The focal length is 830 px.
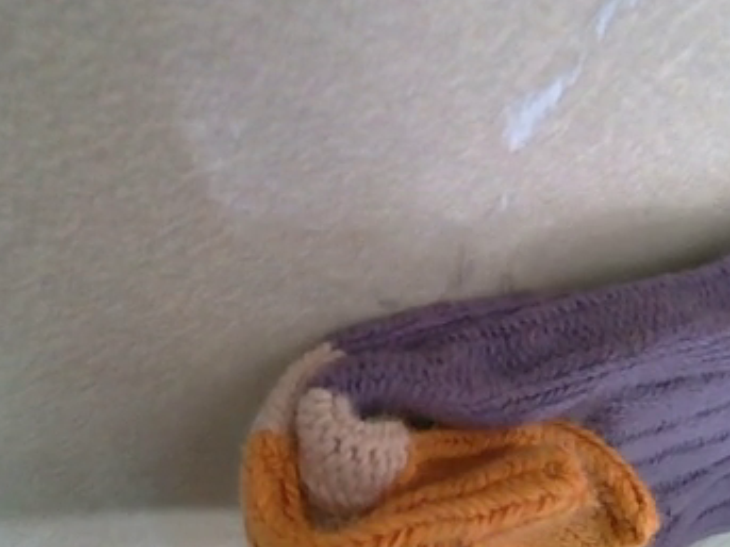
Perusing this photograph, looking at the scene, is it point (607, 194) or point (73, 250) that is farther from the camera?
point (607, 194)

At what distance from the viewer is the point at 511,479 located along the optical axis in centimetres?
8.2

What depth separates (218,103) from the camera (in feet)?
0.20

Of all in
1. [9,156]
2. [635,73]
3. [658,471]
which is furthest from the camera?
[658,471]

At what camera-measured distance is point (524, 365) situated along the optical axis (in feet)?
0.29

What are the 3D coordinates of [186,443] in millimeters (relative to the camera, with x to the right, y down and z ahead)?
(-19, 18, 85)

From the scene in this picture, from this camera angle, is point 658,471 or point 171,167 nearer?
point 171,167

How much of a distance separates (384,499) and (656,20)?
0.05 metres

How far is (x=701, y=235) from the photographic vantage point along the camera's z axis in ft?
0.35

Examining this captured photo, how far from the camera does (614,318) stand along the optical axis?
0.10m

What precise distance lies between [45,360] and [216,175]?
22 mm

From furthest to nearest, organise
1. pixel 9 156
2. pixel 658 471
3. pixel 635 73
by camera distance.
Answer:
pixel 658 471 → pixel 635 73 → pixel 9 156

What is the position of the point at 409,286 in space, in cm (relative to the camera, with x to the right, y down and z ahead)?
(0.4, 0.1, 8.5)

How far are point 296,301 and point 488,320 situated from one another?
0.02 metres

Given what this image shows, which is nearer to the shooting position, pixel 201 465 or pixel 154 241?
pixel 154 241

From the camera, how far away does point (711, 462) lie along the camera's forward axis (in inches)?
5.08

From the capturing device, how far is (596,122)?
0.08 metres

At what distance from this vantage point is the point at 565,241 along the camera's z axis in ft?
0.30

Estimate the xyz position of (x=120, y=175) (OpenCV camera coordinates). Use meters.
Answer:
(-0.018, -0.007, 0.061)

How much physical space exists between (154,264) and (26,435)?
0.84 inches

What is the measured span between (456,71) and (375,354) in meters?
0.03

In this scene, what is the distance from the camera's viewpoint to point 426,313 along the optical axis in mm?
87
